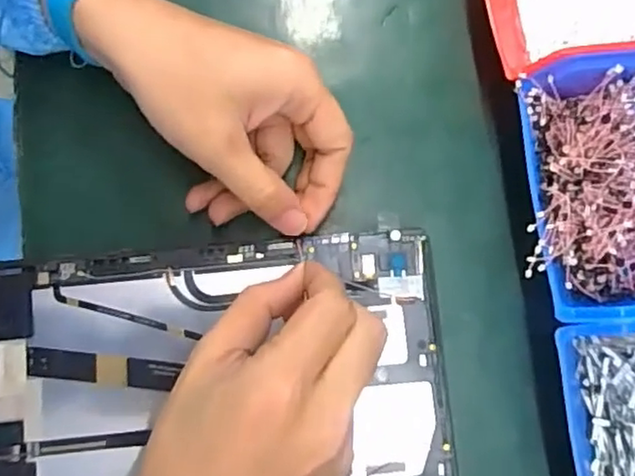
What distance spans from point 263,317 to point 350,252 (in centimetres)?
6.0

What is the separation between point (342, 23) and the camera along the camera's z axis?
35.5cm

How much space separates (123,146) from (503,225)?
21.8 cm

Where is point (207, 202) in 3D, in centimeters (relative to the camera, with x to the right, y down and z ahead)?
(-5.6, -1.9, 31.3)

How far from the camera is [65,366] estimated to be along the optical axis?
1.011 ft

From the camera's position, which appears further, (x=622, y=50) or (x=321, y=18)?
(x=321, y=18)

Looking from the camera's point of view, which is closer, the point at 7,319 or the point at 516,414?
the point at 7,319

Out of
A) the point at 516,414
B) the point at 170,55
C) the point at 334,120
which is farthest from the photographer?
the point at 516,414

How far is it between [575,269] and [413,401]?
10.0 centimetres

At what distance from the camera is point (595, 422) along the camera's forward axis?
1.011 feet

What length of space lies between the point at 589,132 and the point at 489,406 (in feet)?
0.499

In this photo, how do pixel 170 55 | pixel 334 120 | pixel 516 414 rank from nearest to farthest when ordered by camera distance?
pixel 170 55 → pixel 334 120 → pixel 516 414

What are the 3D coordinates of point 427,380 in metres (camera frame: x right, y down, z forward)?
(0.053, 0.068, 0.310)

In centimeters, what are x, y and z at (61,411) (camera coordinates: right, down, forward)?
(-12.4, 8.3, 30.6)

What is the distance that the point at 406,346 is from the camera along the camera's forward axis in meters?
0.312

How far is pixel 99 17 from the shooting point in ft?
0.869

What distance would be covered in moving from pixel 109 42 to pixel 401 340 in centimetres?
19.5

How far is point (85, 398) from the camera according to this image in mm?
307

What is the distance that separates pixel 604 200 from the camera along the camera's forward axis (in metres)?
0.308

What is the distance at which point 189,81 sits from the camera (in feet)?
0.874

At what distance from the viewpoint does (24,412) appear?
0.999 feet

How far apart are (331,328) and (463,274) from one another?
11.4 centimetres
